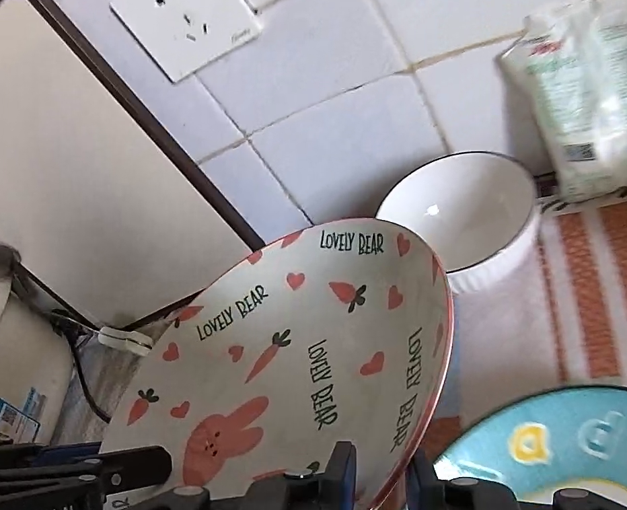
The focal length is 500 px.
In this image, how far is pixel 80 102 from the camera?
38.8 cm

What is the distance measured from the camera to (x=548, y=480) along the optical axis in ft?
0.71

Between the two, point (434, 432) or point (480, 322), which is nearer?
point (434, 432)

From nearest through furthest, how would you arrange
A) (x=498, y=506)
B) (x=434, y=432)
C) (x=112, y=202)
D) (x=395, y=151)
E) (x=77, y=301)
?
(x=498, y=506)
(x=434, y=432)
(x=395, y=151)
(x=112, y=202)
(x=77, y=301)

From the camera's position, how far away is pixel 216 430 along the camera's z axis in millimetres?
197

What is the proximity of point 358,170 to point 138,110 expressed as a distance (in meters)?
0.20

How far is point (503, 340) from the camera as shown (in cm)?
30.4

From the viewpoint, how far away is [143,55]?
1.241 ft

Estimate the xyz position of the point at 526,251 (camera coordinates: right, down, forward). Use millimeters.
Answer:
(142, -5, 318)

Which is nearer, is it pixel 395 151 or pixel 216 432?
pixel 216 432

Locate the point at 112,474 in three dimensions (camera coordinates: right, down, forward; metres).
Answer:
(-0.083, 0.083, 0.174)

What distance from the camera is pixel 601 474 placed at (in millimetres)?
201

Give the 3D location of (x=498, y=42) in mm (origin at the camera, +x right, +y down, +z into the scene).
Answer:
(128, -162, 329)

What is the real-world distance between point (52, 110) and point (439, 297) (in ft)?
1.29

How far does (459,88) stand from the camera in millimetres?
363

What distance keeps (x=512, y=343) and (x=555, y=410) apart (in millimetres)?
79

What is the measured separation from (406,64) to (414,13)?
0.143 ft

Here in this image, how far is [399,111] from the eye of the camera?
0.39 m

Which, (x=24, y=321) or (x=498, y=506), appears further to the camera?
(x=24, y=321)

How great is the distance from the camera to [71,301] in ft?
1.83

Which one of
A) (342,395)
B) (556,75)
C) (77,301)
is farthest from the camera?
(77,301)

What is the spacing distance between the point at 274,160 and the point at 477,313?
221mm

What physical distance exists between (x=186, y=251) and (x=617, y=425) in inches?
15.82
